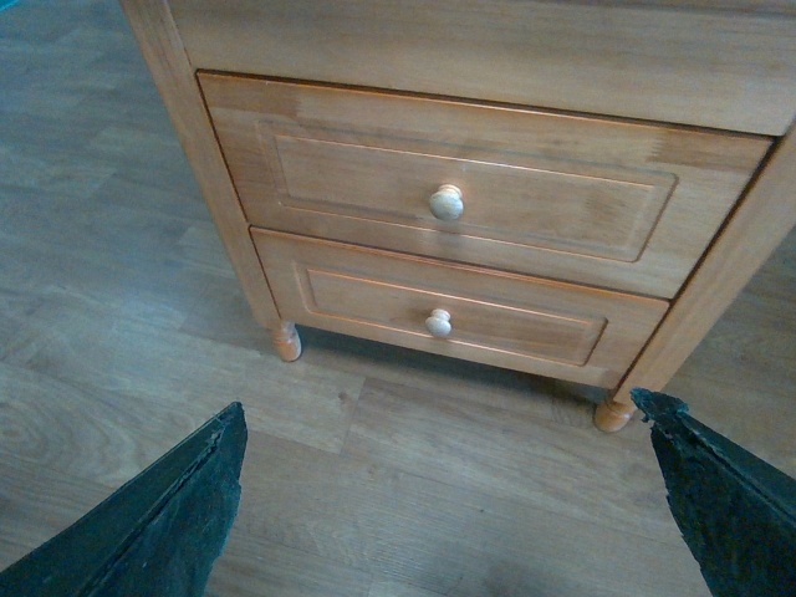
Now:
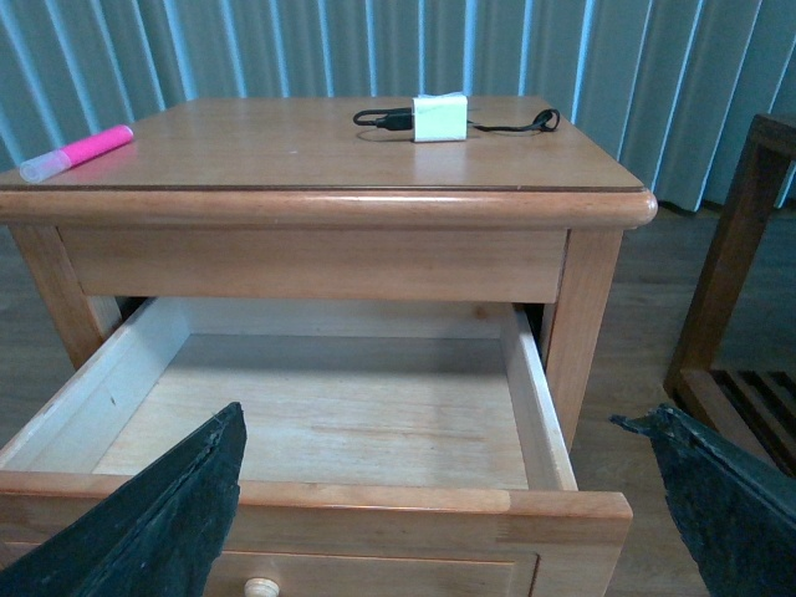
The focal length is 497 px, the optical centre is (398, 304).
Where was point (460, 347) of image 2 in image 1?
hidden
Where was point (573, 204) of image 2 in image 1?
out of view
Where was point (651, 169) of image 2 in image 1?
out of view
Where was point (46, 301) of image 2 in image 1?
[152, 71]
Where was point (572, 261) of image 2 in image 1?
out of view
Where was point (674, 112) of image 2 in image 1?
out of view
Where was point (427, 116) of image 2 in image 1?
out of view
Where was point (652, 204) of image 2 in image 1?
out of view
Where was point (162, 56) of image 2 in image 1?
out of view
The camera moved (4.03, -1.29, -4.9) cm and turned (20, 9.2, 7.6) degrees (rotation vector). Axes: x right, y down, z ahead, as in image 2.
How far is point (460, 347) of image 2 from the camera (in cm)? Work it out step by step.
Match in image 1: hidden, so can't triangulate
Depth by eye ≈ 50.7 cm
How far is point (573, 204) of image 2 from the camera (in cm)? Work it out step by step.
Match in image 1: out of view, so can't triangulate
Depth by eye ≈ 32.6 cm
